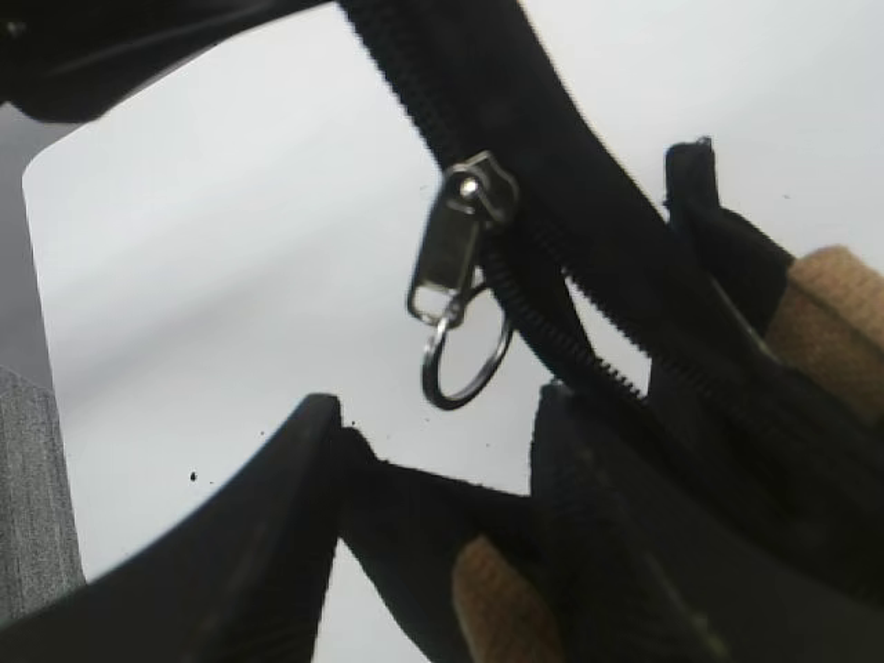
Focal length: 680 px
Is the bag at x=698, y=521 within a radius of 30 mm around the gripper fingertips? no
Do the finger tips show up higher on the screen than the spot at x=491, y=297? no
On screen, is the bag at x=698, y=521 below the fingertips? yes
